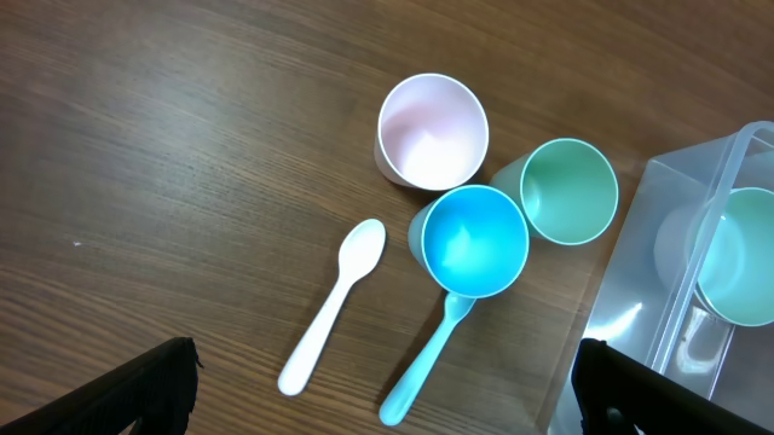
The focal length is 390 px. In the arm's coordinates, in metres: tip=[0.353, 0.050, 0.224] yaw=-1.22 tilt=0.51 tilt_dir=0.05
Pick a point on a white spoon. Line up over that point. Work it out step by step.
White spoon: at (360, 249)
Going straight down, the gripper lands at: (339, 267)
Gap right in the picture ≈ 0.017 m
Gap up in the picture ≈ 0.015 m
Picture right, in the arm's axes = (cos(yaw), sin(yaw)) = (cos(-1.22), sin(-1.22)) = (0.344, -0.939)
Picture up, in the arm's axes = (-sin(yaw), cos(yaw)) = (0.939, 0.344)
Move = gap right × picture right + gap up × picture up = 0.017 × (0.344, -0.939) + 0.015 × (0.939, 0.344) = (0.020, -0.011) m
Goal = tip + move = (0.353, 0.050) + (0.020, -0.011) = (0.373, 0.039) m
Length of the move = √(0.020² + (-0.011)²) = 0.023 m
Lined up to begin with (within 0.02 m)? 0.023 ≥ 0.02, so no
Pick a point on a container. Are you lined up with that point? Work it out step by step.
Container: at (651, 319)
Going straight down, the gripper lands at: (339, 267)
Gap right in the picture ≈ 0.231 m
Gap up in the picture ≈ -0.035 m
Picture right, in the arm's axes = (cos(yaw), sin(yaw)) = (cos(-1.22), sin(-1.22)) = (0.344, -0.939)
Picture up, in the arm's axes = (-sin(yaw), cos(yaw)) = (0.939, 0.344)
Move = gap right × picture right + gap up × picture up = 0.231 × (0.344, -0.939) + (-0.035) × (0.939, 0.344) = (0.047, -0.229) m
Goal = tip + move = (0.353, 0.050) + (0.047, -0.229) = (0.400, -0.179) m
Length of the move = √(0.047² + (-0.229)²) = 0.234 m
Lined up (within 0.02 m)? 0.234 ≥ 0.02, so no
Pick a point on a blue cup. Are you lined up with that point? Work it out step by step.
Blue cup: at (468, 233)
Going straight down, the gripper lands at: (339, 267)
Gap right in the picture ≈ 0.108 m
Gap up in the picture ≈ 0.028 m
Picture right, in the arm's axes = (cos(yaw), sin(yaw)) = (cos(-1.22), sin(-1.22)) = (0.344, -0.939)
Picture up, in the arm's axes = (-sin(yaw), cos(yaw)) = (0.939, 0.344)
Move = gap right × picture right + gap up × picture up = 0.108 × (0.344, -0.939) + 0.028 × (0.939, 0.344) = (0.063, -0.092) m
Goal = tip + move = (0.353, 0.050) + (0.063, -0.092) = (0.416, -0.042) m
Length of the move = √(0.063² + (-0.092)²) = 0.112 m
Lined up (within 0.02 m)? 0.112 ≥ 0.02, so no
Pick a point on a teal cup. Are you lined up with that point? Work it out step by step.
Teal cup: at (734, 291)
Going straight down, the gripper lands at: (339, 267)
Gap right in the picture ≈ 0.371 m
Gap up in the picture ≈ -0.025 m
Picture right, in the arm's axes = (cos(yaw), sin(yaw)) = (cos(-1.22), sin(-1.22)) = (0.344, -0.939)
Picture up, in the arm's axes = (-sin(yaw), cos(yaw)) = (0.939, 0.344)
Move = gap right × picture right + gap up × picture up = 0.371 × (0.344, -0.939) + (-0.025) × (0.939, 0.344) = (0.104, -0.357) m
Goal = tip + move = (0.353, 0.050) + (0.104, -0.357) = (0.457, -0.307) m
Length of the move = √(0.104² + (-0.357)²) = 0.372 m
Lined up (within 0.02 m)? 0.372 ≥ 0.02, so no
